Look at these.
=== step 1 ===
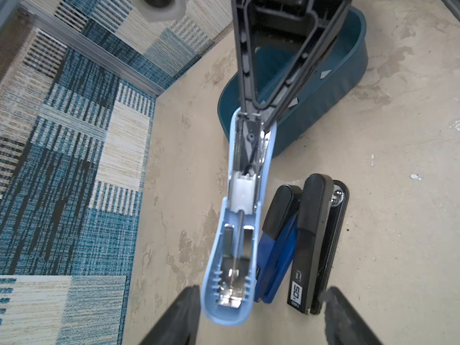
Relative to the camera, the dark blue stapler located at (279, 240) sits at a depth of 28.5 cm.
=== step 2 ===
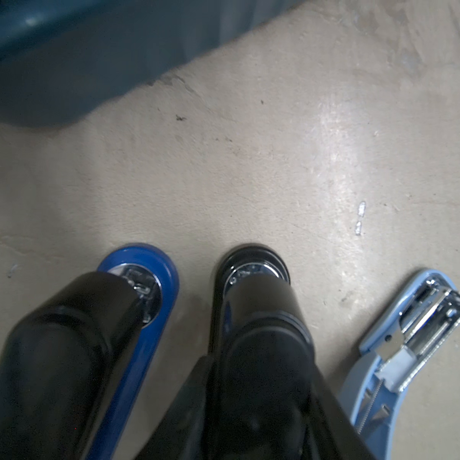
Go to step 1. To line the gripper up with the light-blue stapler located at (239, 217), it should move 1.0 cm to the left and 0.5 cm up.
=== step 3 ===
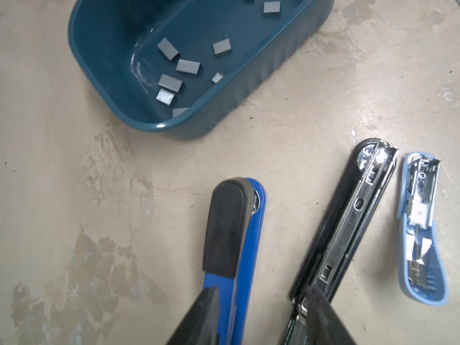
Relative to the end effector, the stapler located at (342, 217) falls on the right.
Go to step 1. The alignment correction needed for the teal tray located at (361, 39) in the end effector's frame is 12.8 cm to the right and 9.2 cm up.
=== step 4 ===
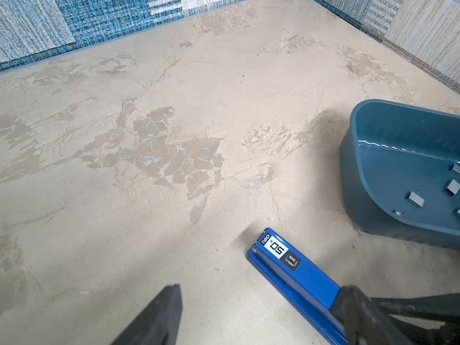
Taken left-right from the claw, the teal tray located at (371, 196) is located 11.1 cm to the right.
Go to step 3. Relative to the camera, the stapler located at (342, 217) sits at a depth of 18.1 cm.
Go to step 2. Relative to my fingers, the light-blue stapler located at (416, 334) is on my right.
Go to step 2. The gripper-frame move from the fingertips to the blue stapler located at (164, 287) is 4.0 cm to the left, 1.0 cm up and 3.1 cm forward.
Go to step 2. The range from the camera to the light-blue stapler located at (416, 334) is 12.6 cm.
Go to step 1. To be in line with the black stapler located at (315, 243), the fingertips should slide 6.2 cm to the right.
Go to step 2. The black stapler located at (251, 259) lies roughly 4.4 cm from the fingertips.
